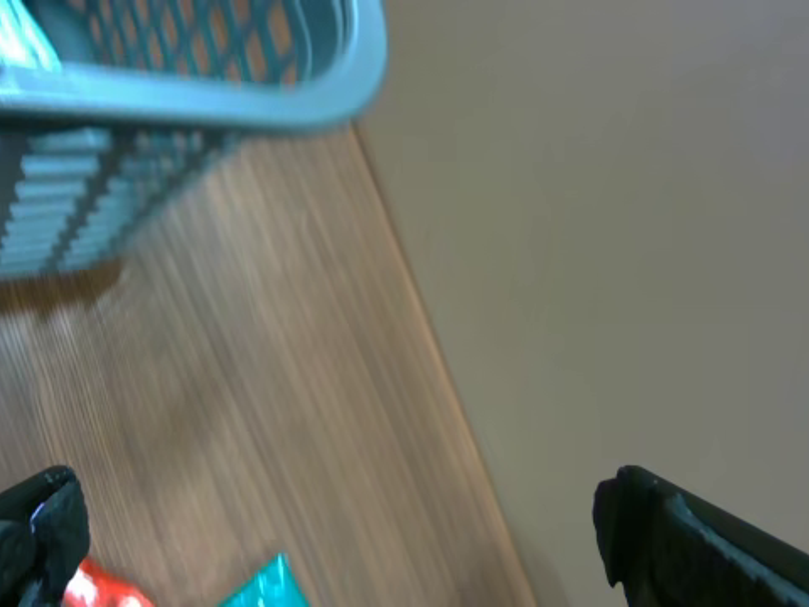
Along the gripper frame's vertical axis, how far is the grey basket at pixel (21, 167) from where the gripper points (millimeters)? 30 up
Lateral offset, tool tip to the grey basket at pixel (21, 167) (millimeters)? 120 left
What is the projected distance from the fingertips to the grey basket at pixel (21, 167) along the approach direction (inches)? 5.1
